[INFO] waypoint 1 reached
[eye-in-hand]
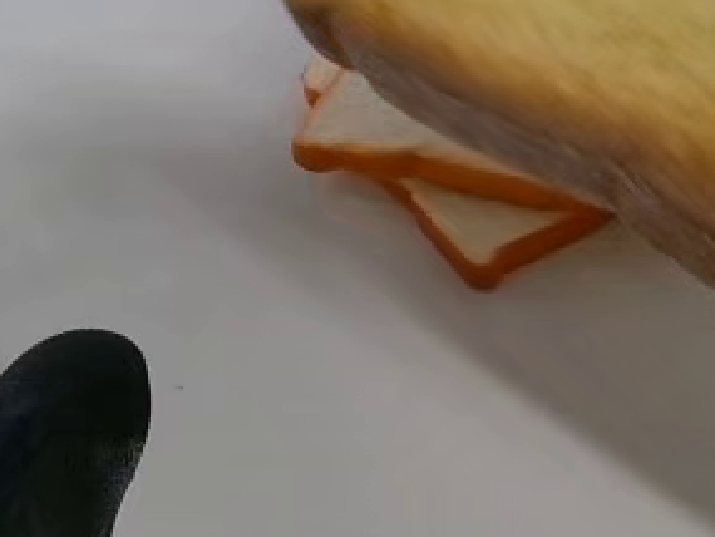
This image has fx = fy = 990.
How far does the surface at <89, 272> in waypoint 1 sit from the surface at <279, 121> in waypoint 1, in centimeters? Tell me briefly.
Straight line: 9.2cm.
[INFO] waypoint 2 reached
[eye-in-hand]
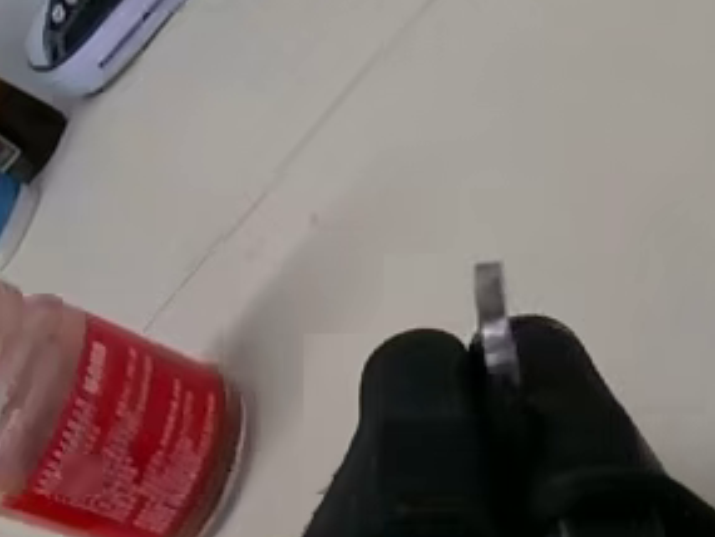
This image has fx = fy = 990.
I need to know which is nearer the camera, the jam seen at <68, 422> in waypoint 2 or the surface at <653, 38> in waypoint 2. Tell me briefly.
The nearer one is the surface at <653, 38> in waypoint 2.
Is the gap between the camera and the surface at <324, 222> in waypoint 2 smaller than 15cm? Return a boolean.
False
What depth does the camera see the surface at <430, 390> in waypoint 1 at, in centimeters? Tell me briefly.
Its depth is about 26.1cm.
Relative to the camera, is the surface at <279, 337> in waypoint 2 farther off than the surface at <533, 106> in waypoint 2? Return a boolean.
True
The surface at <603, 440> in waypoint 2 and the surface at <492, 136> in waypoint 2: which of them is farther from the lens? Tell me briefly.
Farther: the surface at <492, 136> in waypoint 2
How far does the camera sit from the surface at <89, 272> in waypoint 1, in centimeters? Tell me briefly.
About 30.3cm from the camera.
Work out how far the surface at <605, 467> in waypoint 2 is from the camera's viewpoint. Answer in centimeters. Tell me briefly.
Estimated at 6.8cm.
